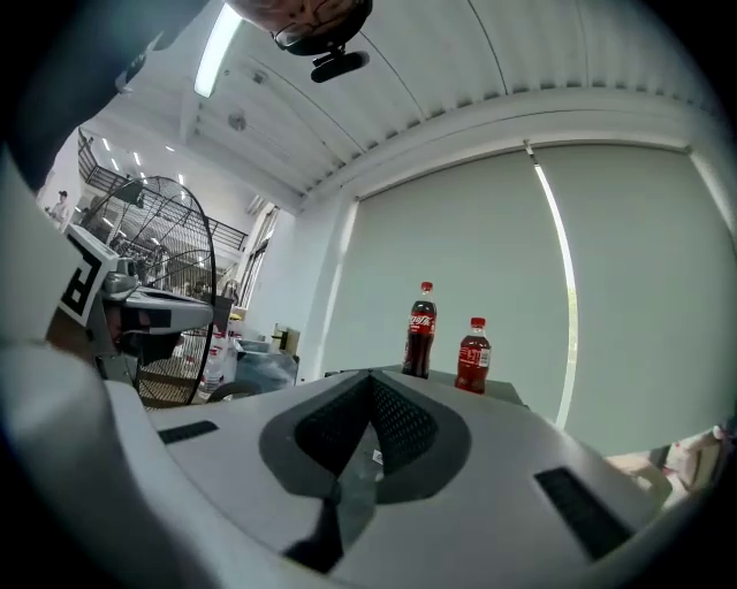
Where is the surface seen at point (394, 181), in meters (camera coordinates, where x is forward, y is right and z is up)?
(1.567, 0.228, 1.070)

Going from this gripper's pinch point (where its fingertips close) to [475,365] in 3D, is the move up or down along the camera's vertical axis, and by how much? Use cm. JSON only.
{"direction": "down", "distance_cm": 9.0}

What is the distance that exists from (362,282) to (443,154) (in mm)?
1330

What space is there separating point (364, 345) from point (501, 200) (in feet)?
4.68

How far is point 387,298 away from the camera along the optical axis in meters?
1.30

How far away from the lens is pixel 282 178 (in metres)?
2.15

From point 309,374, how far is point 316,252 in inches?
47.48

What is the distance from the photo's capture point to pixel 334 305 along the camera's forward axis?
1656 mm

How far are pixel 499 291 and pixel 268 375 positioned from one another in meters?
1.70

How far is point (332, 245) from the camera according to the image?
1692mm

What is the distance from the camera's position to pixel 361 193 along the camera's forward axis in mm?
1876

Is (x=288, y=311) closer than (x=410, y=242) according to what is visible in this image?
No

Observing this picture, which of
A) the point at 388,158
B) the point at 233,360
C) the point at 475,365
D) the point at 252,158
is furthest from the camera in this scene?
the point at 252,158

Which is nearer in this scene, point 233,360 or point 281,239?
point 233,360

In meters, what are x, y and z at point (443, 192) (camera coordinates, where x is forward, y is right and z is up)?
(1.236, 0.580, 0.769)

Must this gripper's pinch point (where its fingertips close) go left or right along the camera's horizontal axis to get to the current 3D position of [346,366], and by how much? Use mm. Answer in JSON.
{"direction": "left", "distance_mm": 204}

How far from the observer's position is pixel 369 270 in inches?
59.18

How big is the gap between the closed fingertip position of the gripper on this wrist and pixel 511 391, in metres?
0.48

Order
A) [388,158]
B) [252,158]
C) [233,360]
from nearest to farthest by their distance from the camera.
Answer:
1. [233,360]
2. [388,158]
3. [252,158]

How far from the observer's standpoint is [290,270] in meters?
2.07

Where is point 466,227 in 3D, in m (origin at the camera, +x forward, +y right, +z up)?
(1.048, 0.640, 0.411)

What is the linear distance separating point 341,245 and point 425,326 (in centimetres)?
154.9

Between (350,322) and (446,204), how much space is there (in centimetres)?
122.9

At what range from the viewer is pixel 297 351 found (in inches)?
56.66

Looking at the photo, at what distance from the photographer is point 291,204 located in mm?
2397

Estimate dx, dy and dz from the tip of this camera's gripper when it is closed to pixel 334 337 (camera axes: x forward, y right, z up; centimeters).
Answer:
(143.0, -33.0, -39.8)

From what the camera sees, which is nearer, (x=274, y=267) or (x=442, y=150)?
(x=442, y=150)
